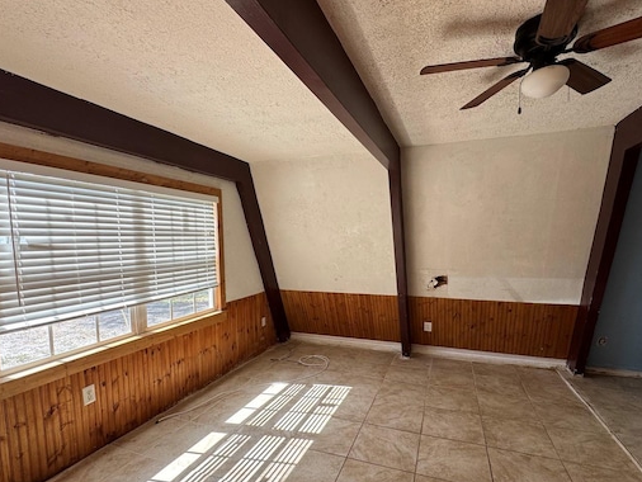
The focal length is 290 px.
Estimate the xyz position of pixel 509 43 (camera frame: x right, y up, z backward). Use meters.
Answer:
(0.90, 0.93, -1.45)

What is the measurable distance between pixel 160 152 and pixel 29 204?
0.92m

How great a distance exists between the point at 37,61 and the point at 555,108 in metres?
3.05

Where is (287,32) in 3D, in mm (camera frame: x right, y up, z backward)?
(-107, 686, -1040)

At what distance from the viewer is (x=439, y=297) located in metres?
3.35

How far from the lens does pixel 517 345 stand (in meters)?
3.24

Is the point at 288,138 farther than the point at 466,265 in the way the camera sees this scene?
No

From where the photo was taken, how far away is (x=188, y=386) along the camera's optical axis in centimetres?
280

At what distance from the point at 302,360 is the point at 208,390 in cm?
114

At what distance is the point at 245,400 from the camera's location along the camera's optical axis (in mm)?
2730

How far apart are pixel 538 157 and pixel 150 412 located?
397cm

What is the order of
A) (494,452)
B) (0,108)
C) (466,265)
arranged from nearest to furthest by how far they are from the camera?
(0,108)
(494,452)
(466,265)

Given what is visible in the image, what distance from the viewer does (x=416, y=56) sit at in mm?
1546

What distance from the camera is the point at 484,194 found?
2.78 m

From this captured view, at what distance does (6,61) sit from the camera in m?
1.57

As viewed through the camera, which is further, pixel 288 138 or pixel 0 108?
pixel 288 138

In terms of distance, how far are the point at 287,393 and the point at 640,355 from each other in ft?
12.1

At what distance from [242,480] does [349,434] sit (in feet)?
2.71

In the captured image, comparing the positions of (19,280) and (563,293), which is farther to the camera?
(563,293)

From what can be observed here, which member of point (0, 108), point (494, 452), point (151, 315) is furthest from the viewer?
point (151, 315)

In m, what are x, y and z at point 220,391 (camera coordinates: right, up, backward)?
(-1.01, -1.54, -2.90)

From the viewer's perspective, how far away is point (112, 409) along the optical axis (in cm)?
216

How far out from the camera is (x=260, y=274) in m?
3.92
